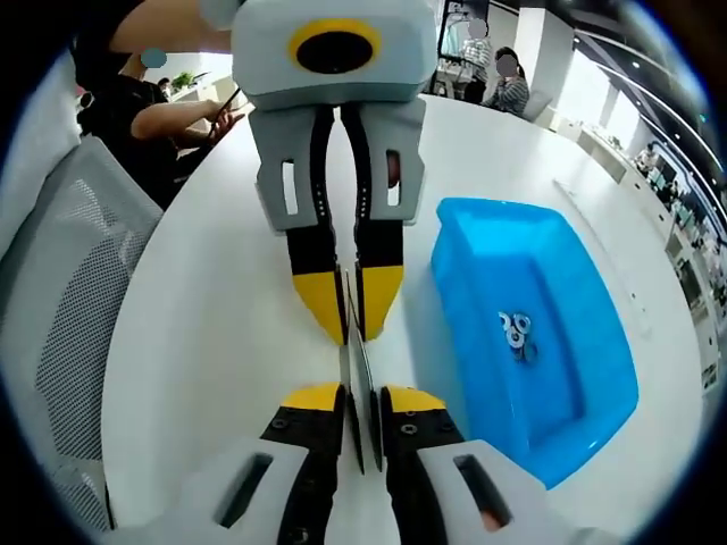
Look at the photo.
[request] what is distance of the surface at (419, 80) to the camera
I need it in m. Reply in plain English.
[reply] Along the camera's viewing axis, the surface at (419, 80) is 0.065 meters out.
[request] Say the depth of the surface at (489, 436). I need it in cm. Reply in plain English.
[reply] The distance between the lens and the surface at (489, 436) is 8.7 centimeters.
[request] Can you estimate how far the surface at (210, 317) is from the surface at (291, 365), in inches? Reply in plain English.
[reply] The direct distance between the surface at (291, 365) and the surface at (210, 317) works out to 2.7 inches.
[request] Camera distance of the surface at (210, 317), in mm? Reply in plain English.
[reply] The estimated depth of the surface at (210, 317) from the camera is 138 millimeters.
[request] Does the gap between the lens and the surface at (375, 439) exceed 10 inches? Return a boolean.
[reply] false
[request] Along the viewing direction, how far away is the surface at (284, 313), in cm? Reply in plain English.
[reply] The depth of the surface at (284, 313) is 14.4 centimeters.
